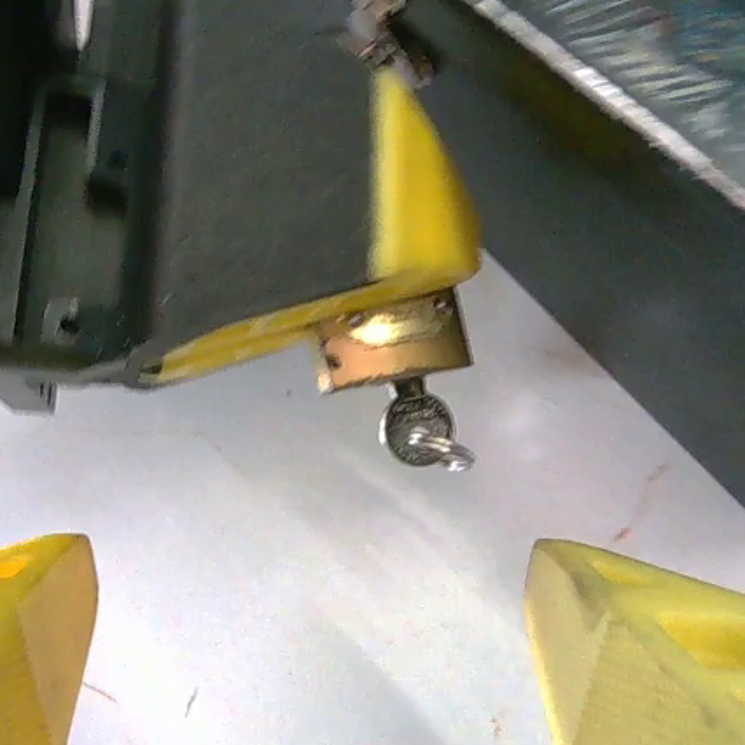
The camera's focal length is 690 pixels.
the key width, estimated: 0.5 in
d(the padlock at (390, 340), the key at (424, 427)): 0.7 in
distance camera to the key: 5.0 in
